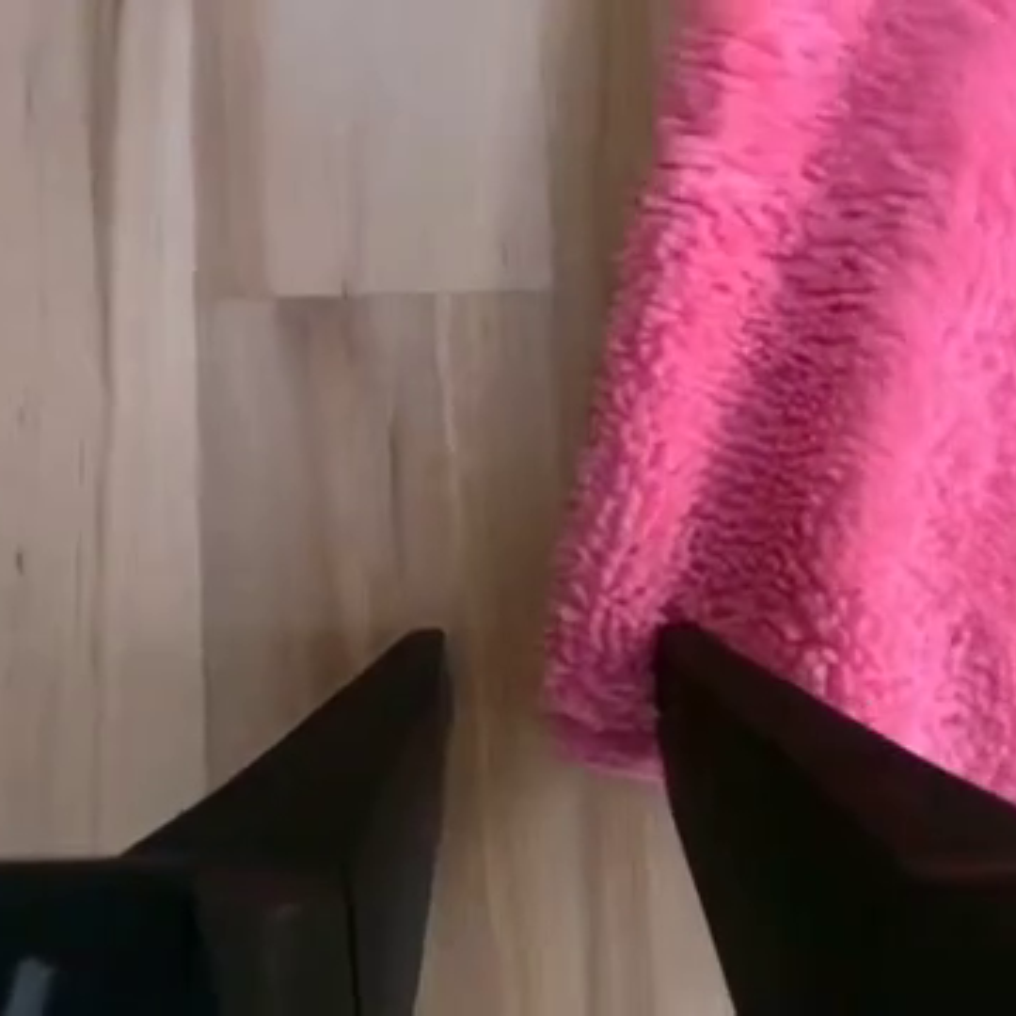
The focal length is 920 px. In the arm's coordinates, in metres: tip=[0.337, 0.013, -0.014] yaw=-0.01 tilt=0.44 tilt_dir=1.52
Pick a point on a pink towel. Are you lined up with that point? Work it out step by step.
Pink towel: pixel (972, 467)
Spot straight below the gripper: (557, 667)
Error right in the image: about 0.051 m
Error up in the image: about 0.025 m
Image right, in the arm's axes = (cos(yaw), sin(yaw)) = (cos(-0.01), sin(-0.01)) = (1.000, -0.010)
Image up, in the arm's axes = (-sin(yaw), cos(yaw)) = (0.010, 1.000)
Move = error right * image right + error up * image up = 0.051 * (1.000, -0.010) + 0.025 * (0.010, 1.000) = (0.051, 0.024) m
Goal = tip + move = (0.337, 0.013) + (0.051, 0.024) = (0.388, 0.037) m
Distance to move = sqrt(0.051^2 + 0.024^2) = 0.056 m
Lined up (within 0.02 m)? 0.056 >= 0.02, so no
